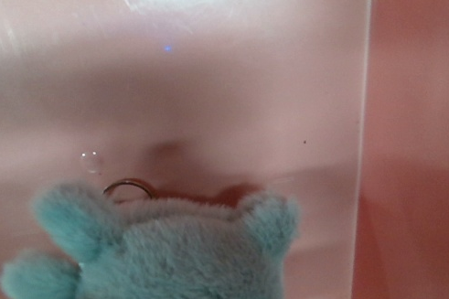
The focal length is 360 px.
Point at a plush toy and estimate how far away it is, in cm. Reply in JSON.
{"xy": [169, 294], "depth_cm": 10.0}
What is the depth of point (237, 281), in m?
0.10
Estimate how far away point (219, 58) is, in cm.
12.7
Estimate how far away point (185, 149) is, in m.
0.14
